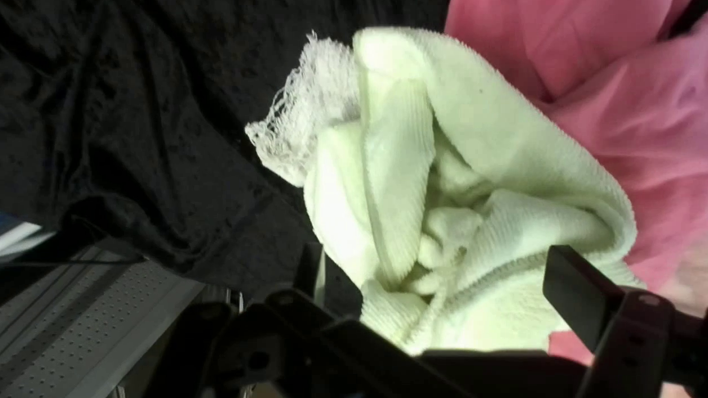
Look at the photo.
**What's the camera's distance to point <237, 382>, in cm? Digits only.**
11.1

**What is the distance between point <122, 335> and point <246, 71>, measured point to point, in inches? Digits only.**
39.2

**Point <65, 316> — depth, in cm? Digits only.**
104.9

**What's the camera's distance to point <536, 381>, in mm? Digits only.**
86

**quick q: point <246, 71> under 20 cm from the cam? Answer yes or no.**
no

